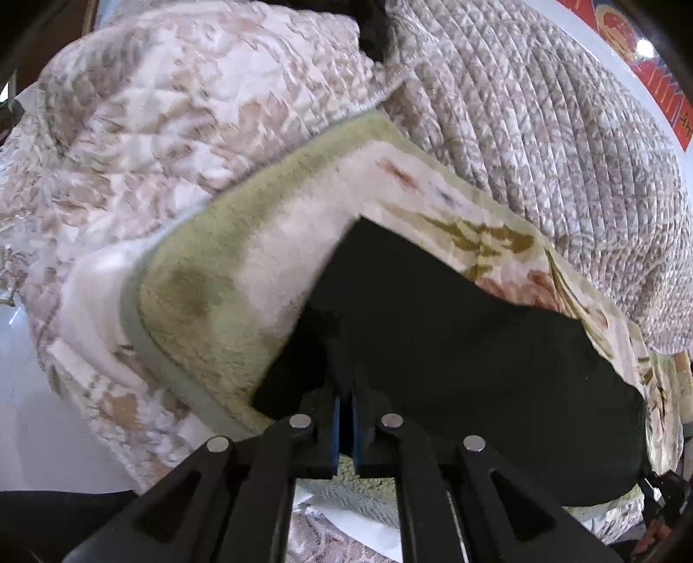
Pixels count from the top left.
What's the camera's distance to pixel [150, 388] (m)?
Its depth is about 0.100 meters.

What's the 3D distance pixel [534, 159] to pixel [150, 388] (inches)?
It's about 23.6 inches.

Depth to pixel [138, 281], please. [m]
About 0.113 meters from the camera.

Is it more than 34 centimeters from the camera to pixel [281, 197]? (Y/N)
N

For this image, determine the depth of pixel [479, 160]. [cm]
Estimated at 38.7 centimeters.

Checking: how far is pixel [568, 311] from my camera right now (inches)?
The depth is 11.4 inches.

